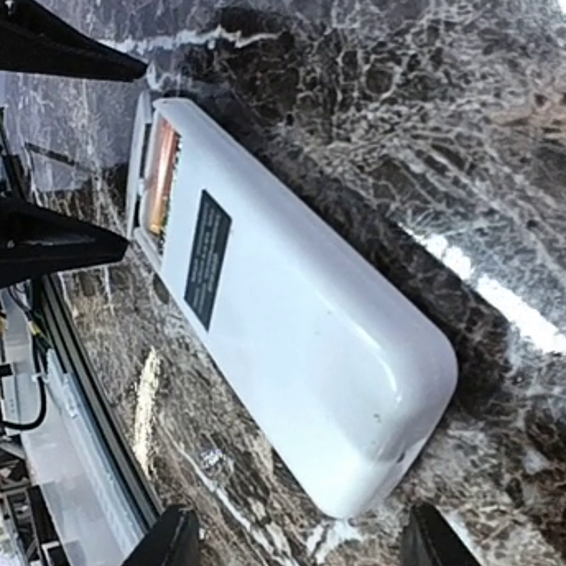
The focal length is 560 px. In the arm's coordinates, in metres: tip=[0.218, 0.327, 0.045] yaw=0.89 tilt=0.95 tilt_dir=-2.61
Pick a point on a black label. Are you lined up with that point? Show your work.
Black label: pixel (214, 222)
Where the gripper would land, going straight down: (407, 479)
Error right in the picture ~ -0.060 m
Error up in the picture ~ 0.049 m
Picture right, in the arm's axes = (cos(yaw), sin(yaw)) = (cos(0.89), sin(0.89)) = (0.629, 0.777)
Picture up, in the arm's axes = (-sin(yaw), cos(yaw)) = (-0.777, 0.629)
Move = error right * picture right + error up * picture up = -0.060 * (0.629, 0.777) + 0.049 * (-0.777, 0.629) = (-0.076, -0.016) m
New position = tip + move = (0.218, 0.327) + (-0.076, -0.016) = (0.142, 0.311) m
Length of the move = sqrt((-0.076)**2 + (-0.016)**2) = 0.078 m
Lined up (within 0.02 m)? 0.078 >= 0.02, so no
